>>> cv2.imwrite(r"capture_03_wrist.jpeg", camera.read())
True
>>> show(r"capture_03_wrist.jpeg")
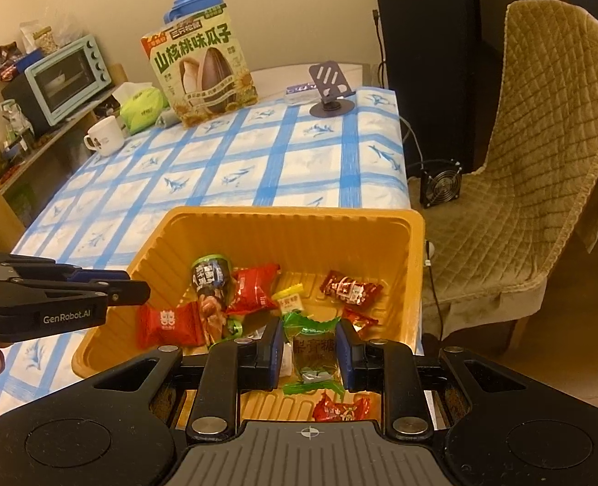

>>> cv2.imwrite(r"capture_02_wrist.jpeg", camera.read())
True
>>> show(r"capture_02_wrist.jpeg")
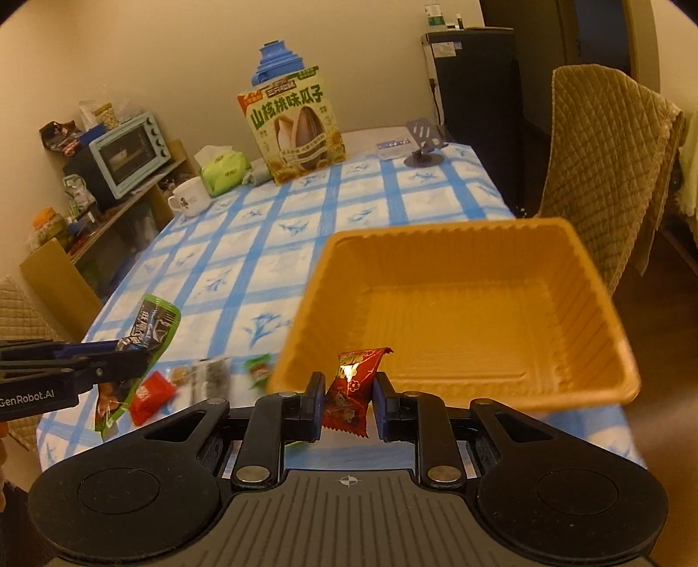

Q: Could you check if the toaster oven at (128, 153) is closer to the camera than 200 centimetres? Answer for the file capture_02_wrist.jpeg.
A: yes
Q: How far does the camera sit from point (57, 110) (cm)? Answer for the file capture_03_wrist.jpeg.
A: 112.2
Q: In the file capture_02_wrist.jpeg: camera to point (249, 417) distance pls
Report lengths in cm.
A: 8.4
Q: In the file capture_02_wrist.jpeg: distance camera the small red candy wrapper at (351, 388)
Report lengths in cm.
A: 13.3
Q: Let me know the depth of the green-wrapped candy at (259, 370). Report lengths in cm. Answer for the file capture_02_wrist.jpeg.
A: 32.3
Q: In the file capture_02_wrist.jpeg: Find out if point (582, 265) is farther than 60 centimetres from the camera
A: no
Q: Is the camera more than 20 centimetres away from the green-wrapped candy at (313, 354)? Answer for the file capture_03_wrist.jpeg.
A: no
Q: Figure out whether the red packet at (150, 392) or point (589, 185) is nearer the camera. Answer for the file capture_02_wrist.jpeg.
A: red packet at (150, 392)
